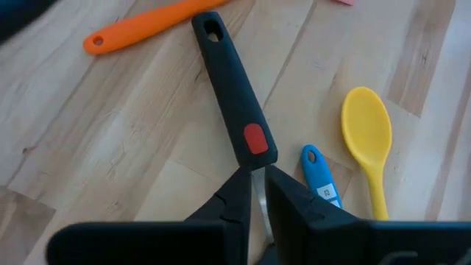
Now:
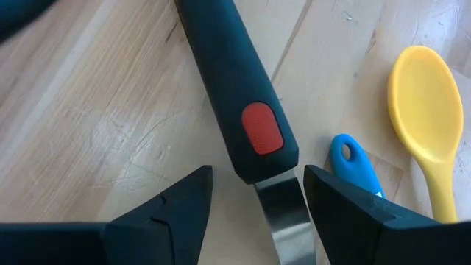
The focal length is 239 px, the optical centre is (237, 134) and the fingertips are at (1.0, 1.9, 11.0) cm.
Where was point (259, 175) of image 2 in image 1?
[252, 166]
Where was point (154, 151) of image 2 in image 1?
[186, 151]
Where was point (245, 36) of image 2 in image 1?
[245, 79]
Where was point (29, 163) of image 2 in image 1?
[111, 154]
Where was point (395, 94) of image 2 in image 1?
[345, 119]
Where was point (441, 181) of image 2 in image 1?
[376, 178]
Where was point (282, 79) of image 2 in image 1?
[270, 105]
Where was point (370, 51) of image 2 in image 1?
[332, 88]
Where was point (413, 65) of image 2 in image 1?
[357, 100]
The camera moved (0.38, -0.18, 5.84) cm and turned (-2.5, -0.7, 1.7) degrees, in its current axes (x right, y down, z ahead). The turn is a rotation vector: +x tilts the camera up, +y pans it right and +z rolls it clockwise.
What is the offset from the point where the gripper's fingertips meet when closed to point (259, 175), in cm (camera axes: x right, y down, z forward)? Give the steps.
Same point in image 1: (252, 166)
Lens distortion: small
Without the rotation = (252, 166) rotated by (2.5, 0.7, -1.7) degrees = (256, 155)
Shift in y = 155 - 175 = -20 px
Pixels from centre = 155 - 134 = 21 px
Depth = (focal length × move down - pixels from centre × move ahead) / shift = (239 × (-0.18) - 21 × 5.84) / (-20) = (-43.02 - 122.64) / (-20) = -165.66 / (-20) = 8.3 cm
Right of the camera = (x - centre x) × depth / focal length = (259 - 237) × 8.3 / 239 = 0.8 cm
Down from the camera = (y - centre y) × depth / focal length = (175 - 134) × 8.3 / 239 = 1.4 cm
From the fingertips = (right, down, depth) - fingertips = (0.8, 1.4, 8.3) - (1.0, 1.9, 11.0) = (-0.2, -0.5, -2.7) cm
Between the fingers? maybe
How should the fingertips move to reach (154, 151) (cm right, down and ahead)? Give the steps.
Same point in image 1: (186, 151)
Lens distortion: small
Without the rotation = (186, 151) rotated by (2.5, 0.7, -1.7) degrees = (190, 142)
Shift in x = 190 - 154 = 36 px
Pixels from centre = 190 - 237 = -47 px
Depth = (focal length × move right - pixels from centre × move ahead) / shift = (239 × 0.38 - (-47) × 5.84) / 36 = (90.82 - (-274.48)) / 36 = 365.3 / 36 = 10.1 cm
Right of the camera = (x - centre x) × depth / focal length = (154 - 237) × 10.1 / 239 = -3.5 cm
Down from the camera = (y - centre y) × depth / focal length = (151 - 134) × 10.1 / 239 = 0.7 cm
From the fingertips = (right, down, depth) - fingertips = (-3.5, 0.7, 10.1) - (1.0, 1.9, 11.0) = (-4.5, -1.2, -0.9) cm
Between the fingers? maybe
